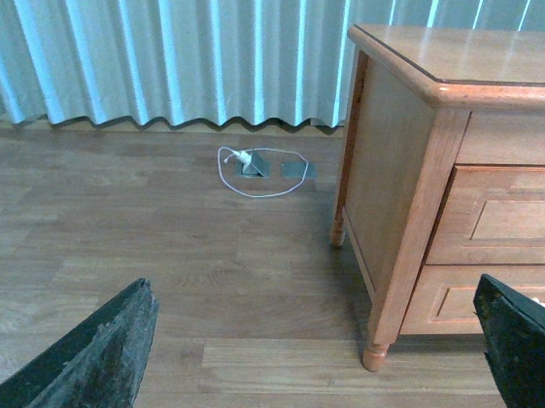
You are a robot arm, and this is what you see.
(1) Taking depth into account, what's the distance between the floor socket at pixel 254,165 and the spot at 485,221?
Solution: 90.3 cm
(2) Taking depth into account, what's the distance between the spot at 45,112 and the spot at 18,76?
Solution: 15.7 cm
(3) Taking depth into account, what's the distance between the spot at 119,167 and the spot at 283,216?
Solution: 59.9 cm
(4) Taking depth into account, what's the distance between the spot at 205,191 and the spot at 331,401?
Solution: 73.4 cm
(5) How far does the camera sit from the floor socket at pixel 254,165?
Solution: 131.5 cm
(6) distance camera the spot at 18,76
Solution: 146.9 cm
